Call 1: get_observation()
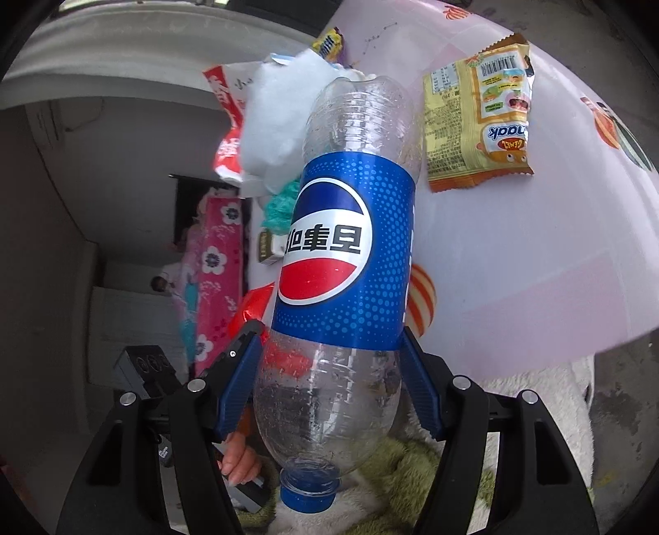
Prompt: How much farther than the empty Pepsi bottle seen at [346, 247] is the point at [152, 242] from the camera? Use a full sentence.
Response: Relative to the camera, the point at [152, 242] is deeper than the empty Pepsi bottle seen at [346, 247] by 3.00 m.

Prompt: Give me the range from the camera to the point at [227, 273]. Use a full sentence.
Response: The camera's distance to the point at [227, 273] comes out to 2.14 m.

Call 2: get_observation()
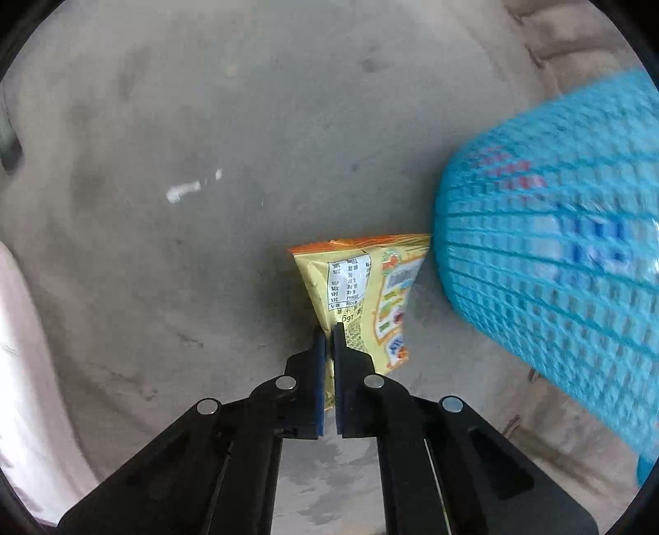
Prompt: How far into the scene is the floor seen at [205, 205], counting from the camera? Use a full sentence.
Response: The floor seen at [205, 205] sits 0.11 m from the camera.

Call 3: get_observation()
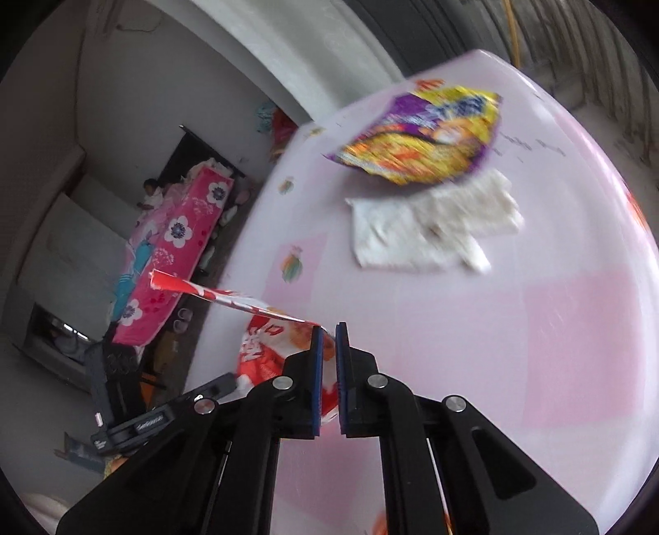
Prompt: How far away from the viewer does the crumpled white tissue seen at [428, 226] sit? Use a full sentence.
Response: In camera coordinates, the crumpled white tissue seen at [428, 226] has a depth of 0.19 m.

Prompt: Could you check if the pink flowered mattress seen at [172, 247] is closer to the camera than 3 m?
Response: Yep.

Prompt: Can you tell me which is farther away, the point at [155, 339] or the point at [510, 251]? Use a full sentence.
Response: Of the point at [155, 339] and the point at [510, 251], the more remote from the camera is the point at [155, 339].

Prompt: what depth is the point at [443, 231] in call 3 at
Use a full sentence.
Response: Measured from the camera, the point at [443, 231] in call 3 is 0.18 m away.

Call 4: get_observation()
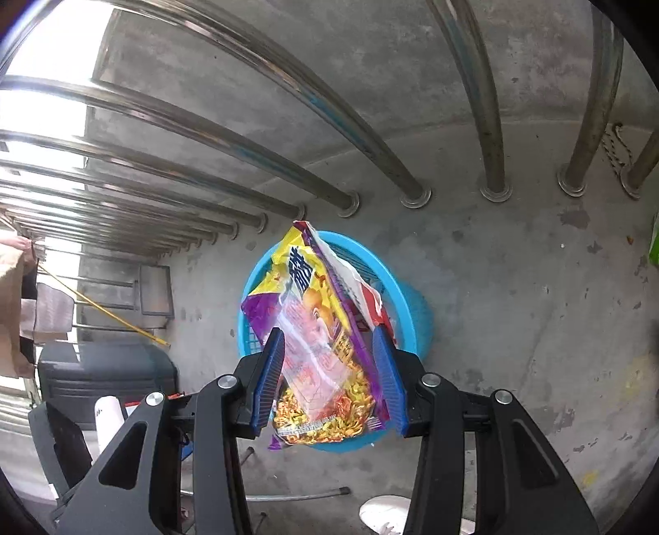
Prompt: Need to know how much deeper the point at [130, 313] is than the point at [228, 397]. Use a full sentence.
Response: With the point at [228, 397] set to zero depth, the point at [130, 313] sits at 1.26 m.

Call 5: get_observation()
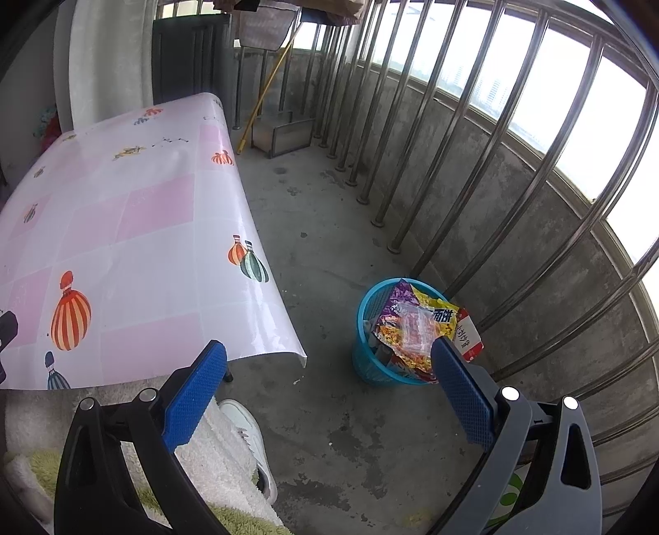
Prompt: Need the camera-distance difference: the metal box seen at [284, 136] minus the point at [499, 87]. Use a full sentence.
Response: Along the optical axis, the metal box seen at [284, 136] lies beyond the point at [499, 87] by 0.83 m.

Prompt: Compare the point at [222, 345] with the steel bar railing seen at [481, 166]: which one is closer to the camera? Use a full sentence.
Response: The nearer to the camera, of the point at [222, 345] and the steel bar railing seen at [481, 166], is the point at [222, 345].

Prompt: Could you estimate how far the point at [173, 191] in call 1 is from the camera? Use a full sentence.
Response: Relative to the camera, the point at [173, 191] in call 1 sits at a depth of 2.24 m.

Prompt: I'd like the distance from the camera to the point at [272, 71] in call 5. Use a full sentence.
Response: The z-distance from the camera to the point at [272, 71] in call 5 is 1.06 m.

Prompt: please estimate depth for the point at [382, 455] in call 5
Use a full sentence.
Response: From the lens, the point at [382, 455] in call 5 is about 0.51 m away.

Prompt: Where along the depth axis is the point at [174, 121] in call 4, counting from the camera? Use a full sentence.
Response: The camera's distance to the point at [174, 121] in call 4 comes out to 0.23 m.

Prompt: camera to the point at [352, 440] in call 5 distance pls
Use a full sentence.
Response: The depth at the point at [352, 440] in call 5 is 0.52 m.

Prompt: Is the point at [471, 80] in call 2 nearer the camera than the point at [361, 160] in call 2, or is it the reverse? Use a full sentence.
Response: Between the point at [471, 80] in call 2 and the point at [361, 160] in call 2, the one more in the foreground is the point at [361, 160] in call 2.

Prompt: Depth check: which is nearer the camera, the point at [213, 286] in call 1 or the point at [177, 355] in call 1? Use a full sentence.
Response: Comparing the point at [213, 286] in call 1 and the point at [177, 355] in call 1, the smaller distance from the camera belongs to the point at [213, 286] in call 1.

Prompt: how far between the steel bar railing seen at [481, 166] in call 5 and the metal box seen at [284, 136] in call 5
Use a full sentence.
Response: A straight line from the steel bar railing seen at [481, 166] in call 5 to the metal box seen at [284, 136] in call 5 would be 1.08 m long.

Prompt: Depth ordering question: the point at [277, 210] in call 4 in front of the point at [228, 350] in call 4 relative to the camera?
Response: Yep.

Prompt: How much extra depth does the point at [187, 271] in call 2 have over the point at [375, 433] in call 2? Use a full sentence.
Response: The point at [187, 271] in call 2 is more remote from the camera than the point at [375, 433] in call 2 by 0.05 m.

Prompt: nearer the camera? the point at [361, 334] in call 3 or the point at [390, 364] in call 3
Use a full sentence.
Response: Comparing the point at [361, 334] in call 3 with the point at [390, 364] in call 3, the nearer to the camera is the point at [390, 364] in call 3.

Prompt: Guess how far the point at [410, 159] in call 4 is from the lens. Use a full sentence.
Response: Relative to the camera, the point at [410, 159] in call 4 sits at a depth of 0.42 m.

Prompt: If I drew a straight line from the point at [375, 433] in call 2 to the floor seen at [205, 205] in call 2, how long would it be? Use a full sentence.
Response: As the crow flies, the point at [375, 433] in call 2 to the floor seen at [205, 205] in call 2 is 0.12 m.

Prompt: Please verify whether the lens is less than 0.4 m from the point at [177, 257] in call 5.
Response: Yep.

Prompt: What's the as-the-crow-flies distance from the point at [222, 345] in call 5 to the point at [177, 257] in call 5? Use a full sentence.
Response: The straight-line distance between the point at [222, 345] in call 5 and the point at [177, 257] in call 5 is 0.14 m.

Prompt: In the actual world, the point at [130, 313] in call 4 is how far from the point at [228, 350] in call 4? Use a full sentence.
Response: As the crow flies, the point at [130, 313] in call 4 to the point at [228, 350] in call 4 is 1.19 m.

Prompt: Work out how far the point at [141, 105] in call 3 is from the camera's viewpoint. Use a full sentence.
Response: The camera's distance to the point at [141, 105] in call 3 comes out to 1.54 m.

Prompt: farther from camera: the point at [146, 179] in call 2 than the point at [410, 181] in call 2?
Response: Nope.

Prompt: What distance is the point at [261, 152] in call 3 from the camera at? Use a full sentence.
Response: The point at [261, 152] in call 3 appears at a camera distance of 1.93 m.

